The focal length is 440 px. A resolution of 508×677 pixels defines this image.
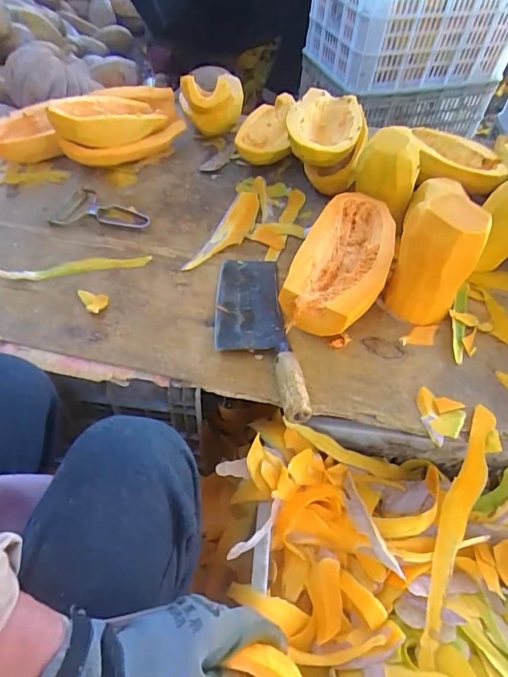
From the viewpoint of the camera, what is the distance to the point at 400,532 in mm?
482

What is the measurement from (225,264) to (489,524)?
46.8 centimetres

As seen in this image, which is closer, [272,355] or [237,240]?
[272,355]

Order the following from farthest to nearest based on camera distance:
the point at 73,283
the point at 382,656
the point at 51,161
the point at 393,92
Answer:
1. the point at 393,92
2. the point at 51,161
3. the point at 73,283
4. the point at 382,656

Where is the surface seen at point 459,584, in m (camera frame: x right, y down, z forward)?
(0.225, 0.270, 0.481)

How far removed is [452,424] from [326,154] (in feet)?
1.274

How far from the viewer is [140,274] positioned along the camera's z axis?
584 mm

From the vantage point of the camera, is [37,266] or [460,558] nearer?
[460,558]

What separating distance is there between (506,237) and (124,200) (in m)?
0.548

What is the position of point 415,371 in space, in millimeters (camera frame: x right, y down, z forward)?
(188, 38, 510)

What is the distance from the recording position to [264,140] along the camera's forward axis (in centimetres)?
71.8

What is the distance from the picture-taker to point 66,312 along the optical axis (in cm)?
54.4

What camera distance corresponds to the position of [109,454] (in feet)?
1.097

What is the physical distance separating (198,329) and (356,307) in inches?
7.48

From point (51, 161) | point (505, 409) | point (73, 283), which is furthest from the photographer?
point (51, 161)

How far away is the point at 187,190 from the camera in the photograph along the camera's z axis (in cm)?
69.3

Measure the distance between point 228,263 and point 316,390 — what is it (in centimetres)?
22.6

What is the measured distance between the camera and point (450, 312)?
547 millimetres

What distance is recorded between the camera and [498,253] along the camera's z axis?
60.0cm

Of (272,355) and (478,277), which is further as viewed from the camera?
(478,277)

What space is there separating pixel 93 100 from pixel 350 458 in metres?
0.632

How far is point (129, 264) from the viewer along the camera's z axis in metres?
0.596

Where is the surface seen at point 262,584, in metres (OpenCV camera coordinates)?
(0.009, 0.250, 0.445)
